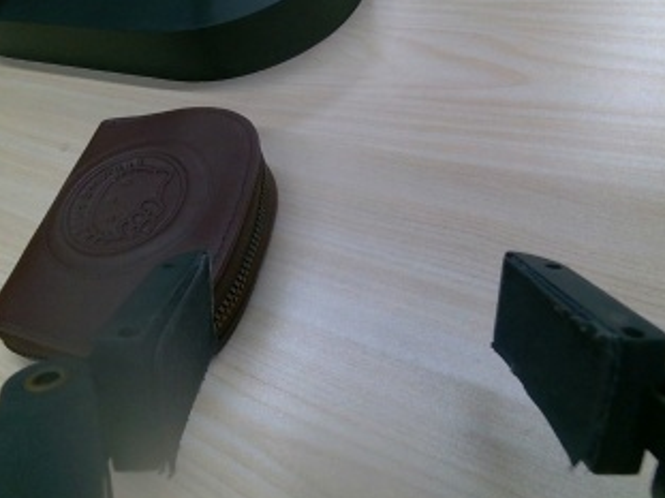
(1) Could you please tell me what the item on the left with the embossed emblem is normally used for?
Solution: Holding small items, such as money or cards
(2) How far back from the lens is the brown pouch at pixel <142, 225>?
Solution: Around 6.2 inches.
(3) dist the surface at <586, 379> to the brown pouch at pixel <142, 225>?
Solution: Around 5.4 inches.
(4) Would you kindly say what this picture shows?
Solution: It shows a dark brown zippered pouch on a pale wood-grain surface, with dark gripper fingers in the foreground.
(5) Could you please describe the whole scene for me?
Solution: A dark brown zippered case with a round embossed design lies on the left of a light wood-grain surface. Two dark gripper fingers reach in from the lower left and lower right, with an empty patch of surface between them. Part of a dark object with a rounded corner is visible at the top left.
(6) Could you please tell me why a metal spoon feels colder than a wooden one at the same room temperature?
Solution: Metal conducts heat away from your hand faster than wood does.
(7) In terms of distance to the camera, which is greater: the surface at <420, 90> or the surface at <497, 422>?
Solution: The surface at <420, 90>.
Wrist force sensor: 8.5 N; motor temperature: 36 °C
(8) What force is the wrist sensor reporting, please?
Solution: 8.5 N
